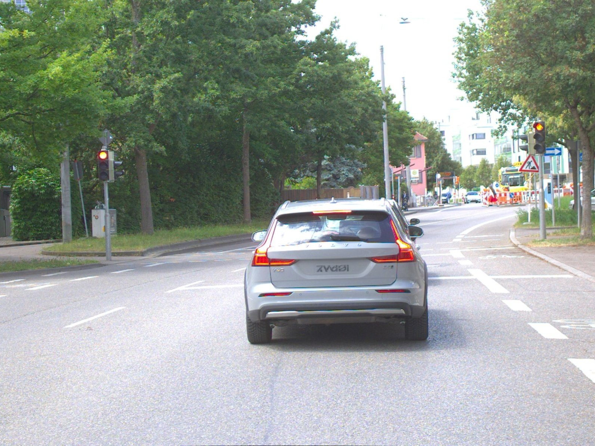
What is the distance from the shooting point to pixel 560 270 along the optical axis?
24.0 meters

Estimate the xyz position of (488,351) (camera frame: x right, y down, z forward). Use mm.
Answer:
(1868, 1251, 12511)

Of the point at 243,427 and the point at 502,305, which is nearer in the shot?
the point at 243,427

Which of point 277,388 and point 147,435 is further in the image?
point 277,388

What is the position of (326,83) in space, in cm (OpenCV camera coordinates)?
(125, -594, 5462)

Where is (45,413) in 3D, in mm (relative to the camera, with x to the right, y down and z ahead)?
(-1842, 1382, 9303)

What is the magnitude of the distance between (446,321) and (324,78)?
39093mm

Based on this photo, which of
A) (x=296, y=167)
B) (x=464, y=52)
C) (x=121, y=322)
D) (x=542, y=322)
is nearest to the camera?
(x=542, y=322)

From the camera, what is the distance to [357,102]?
5596cm

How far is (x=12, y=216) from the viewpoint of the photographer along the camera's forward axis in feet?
202

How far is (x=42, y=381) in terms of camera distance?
11304 millimetres

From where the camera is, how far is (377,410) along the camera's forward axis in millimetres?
9166

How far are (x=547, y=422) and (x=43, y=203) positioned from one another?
44070 millimetres

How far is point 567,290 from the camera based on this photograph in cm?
1954

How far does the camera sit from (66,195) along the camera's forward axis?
168ft

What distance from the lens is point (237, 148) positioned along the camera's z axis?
6372cm

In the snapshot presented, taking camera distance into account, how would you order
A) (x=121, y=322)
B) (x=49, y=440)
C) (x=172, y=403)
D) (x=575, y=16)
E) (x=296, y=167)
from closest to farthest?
(x=49, y=440), (x=172, y=403), (x=121, y=322), (x=575, y=16), (x=296, y=167)

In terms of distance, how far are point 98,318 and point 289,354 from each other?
617cm

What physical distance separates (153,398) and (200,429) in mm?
1558

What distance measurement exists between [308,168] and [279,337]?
62151 millimetres

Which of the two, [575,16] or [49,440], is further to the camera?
[575,16]

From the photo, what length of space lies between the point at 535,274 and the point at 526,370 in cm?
1233

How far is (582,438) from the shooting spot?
321 inches
